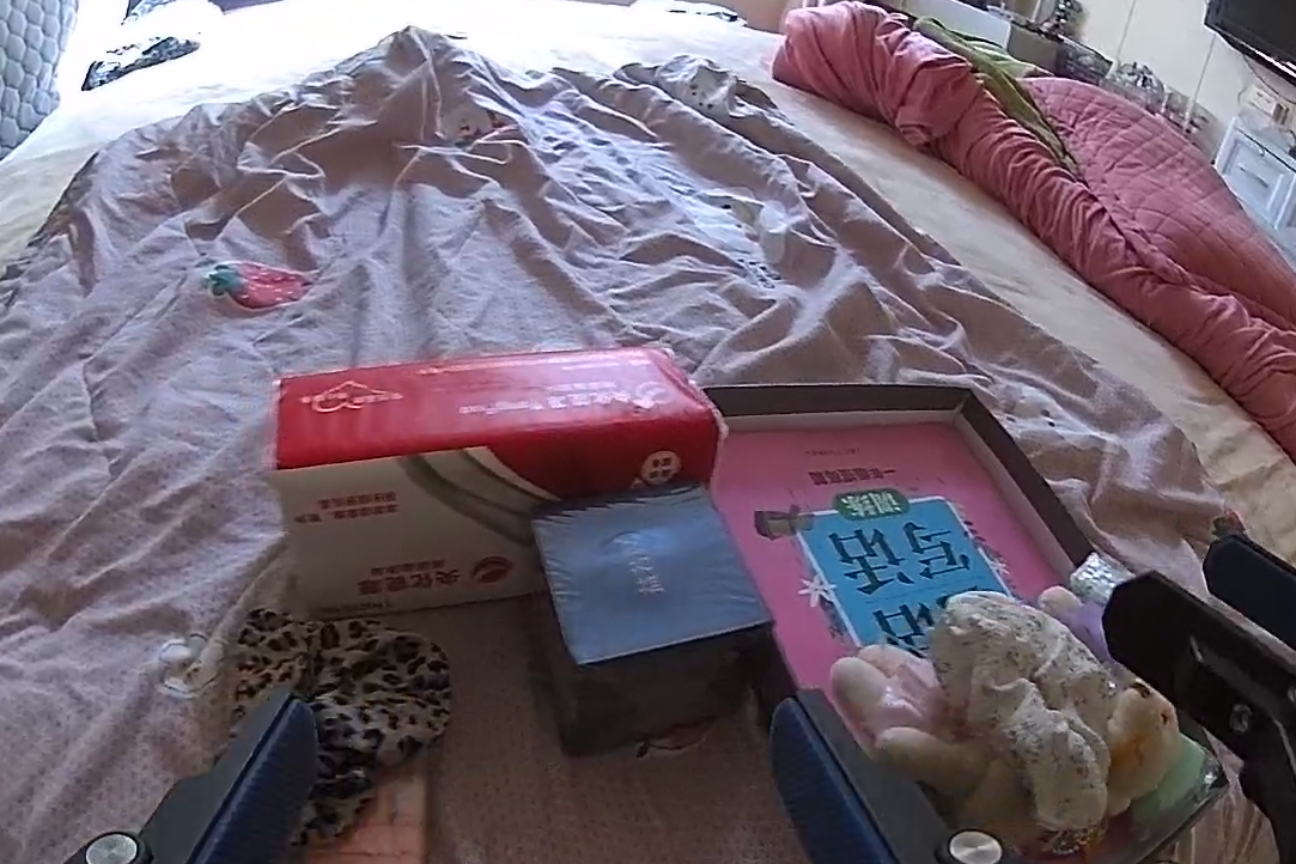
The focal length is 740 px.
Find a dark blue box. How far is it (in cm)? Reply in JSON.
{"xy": [652, 627], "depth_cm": 24.4}
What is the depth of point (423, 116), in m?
0.630
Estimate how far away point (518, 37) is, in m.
1.087
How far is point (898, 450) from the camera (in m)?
0.407
